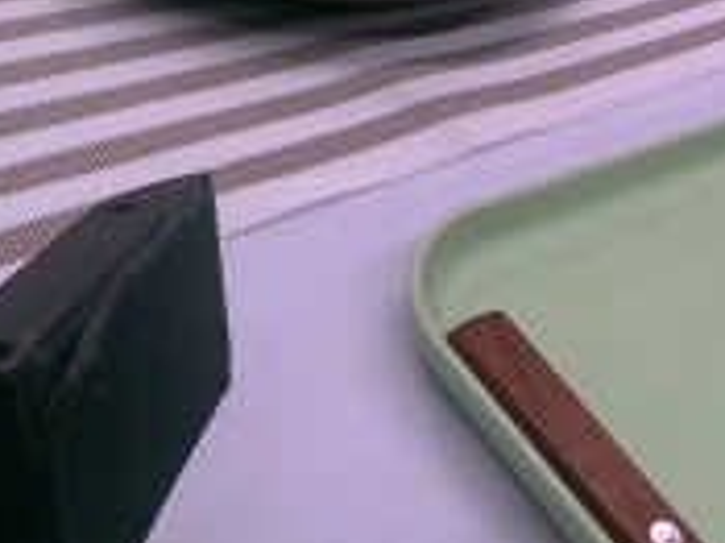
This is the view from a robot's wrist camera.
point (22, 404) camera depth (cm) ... 6.8
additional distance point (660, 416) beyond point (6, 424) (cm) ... 12.9
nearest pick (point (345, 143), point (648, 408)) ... point (648, 408)
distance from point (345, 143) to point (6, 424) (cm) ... 19.7
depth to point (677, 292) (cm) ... 22.6
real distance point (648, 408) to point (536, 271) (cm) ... 4.6
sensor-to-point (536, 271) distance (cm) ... 22.6
